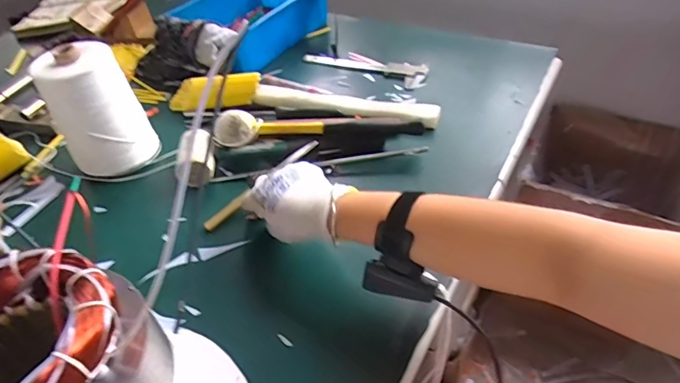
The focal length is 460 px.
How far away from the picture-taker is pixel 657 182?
1.245 meters

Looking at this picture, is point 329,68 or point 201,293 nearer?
point 201,293

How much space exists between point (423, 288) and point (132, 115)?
0.479m

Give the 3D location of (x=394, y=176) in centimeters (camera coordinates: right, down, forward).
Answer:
(7.5, -2.0, 63.6)

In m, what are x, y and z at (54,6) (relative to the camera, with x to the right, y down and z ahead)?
(-0.731, -0.473, 1.186)

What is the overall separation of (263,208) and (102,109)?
0.979 ft

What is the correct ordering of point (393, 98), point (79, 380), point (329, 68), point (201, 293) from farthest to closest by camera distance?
point (329, 68)
point (393, 98)
point (201, 293)
point (79, 380)

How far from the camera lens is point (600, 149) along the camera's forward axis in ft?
4.125

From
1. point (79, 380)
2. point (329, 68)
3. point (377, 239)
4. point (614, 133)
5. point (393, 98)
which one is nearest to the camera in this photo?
point (79, 380)

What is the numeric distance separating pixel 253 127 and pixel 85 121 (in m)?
0.220

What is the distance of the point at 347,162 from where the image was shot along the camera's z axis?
25.02 inches

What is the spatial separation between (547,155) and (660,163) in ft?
0.903

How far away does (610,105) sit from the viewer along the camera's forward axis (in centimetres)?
153.6

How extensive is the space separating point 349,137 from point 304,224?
0.771 feet

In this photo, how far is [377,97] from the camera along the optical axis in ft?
2.544

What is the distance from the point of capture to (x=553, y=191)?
3.348 ft

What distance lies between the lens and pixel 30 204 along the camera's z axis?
25.14 inches

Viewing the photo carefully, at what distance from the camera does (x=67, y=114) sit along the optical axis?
61.1 centimetres

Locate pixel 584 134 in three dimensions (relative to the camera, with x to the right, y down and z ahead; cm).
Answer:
(65.9, -15.4, 125.1)

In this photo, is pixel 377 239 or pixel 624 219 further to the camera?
pixel 624 219

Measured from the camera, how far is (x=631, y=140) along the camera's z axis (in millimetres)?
1194

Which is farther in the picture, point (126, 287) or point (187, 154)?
point (187, 154)

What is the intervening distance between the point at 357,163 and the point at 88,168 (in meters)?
0.383
